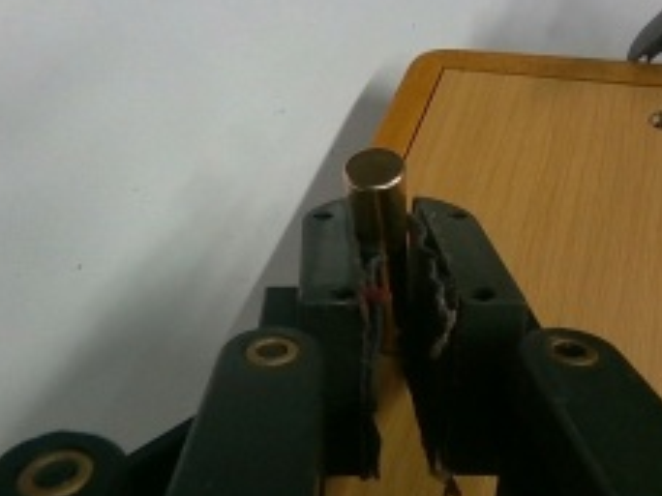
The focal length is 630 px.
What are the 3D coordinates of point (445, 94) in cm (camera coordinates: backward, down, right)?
(-15.4, -3.8, 2.8)

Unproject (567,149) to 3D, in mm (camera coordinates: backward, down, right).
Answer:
(-132, -21, 50)

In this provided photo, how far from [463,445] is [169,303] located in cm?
7.3

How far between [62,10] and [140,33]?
1.8cm

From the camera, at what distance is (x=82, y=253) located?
0.392 ft

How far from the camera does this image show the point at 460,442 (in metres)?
0.066

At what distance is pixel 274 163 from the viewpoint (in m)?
0.147

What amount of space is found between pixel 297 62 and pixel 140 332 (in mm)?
84

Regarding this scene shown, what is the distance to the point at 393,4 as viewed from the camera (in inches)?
7.54

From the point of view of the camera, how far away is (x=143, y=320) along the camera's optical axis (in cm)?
11.9

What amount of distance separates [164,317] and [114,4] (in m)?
0.079

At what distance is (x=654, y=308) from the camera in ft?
0.334

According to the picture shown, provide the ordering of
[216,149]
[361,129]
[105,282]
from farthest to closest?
[361,129], [216,149], [105,282]

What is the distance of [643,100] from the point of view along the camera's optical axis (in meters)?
0.139

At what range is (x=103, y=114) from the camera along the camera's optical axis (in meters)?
0.134

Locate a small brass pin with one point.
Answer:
(376, 195)

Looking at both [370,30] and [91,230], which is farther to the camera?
[370,30]

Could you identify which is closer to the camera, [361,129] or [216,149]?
[216,149]
